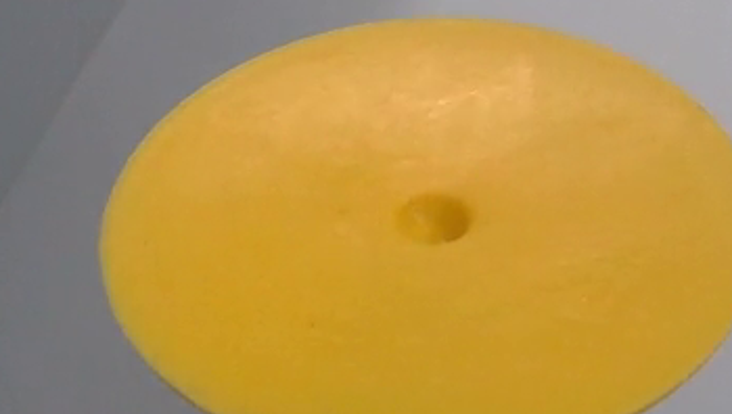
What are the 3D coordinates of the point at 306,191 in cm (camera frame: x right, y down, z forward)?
(-0.6, -0.2, 10.5)

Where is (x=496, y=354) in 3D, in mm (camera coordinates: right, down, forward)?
(13, 14, 86)

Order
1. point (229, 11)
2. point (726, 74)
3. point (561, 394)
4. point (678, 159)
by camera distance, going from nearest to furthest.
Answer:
1. point (561, 394)
2. point (678, 159)
3. point (726, 74)
4. point (229, 11)

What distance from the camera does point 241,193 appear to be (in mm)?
106

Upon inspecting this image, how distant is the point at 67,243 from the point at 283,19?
25.6 centimetres

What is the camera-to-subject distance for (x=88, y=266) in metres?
0.768

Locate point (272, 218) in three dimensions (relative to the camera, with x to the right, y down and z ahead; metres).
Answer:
(-0.010, 0.001, 0.103)

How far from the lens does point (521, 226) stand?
0.098 meters

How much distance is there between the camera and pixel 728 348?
56.9cm

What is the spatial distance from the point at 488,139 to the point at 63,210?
72.7 cm

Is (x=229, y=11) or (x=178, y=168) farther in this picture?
(x=229, y=11)

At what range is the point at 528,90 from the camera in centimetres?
11.4

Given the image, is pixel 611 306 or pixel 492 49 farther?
pixel 492 49

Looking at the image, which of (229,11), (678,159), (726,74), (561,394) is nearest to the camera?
(561,394)

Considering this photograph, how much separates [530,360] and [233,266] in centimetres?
3.3

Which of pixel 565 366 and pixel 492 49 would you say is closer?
pixel 565 366

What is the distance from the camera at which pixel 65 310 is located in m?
0.769

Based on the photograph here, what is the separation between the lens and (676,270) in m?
0.091

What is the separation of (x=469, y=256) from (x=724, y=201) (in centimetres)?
3.0

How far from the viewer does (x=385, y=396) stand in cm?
8.4

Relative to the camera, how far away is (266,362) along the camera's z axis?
89 millimetres

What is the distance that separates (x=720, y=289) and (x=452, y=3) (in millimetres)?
624

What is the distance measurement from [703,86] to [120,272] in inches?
22.82
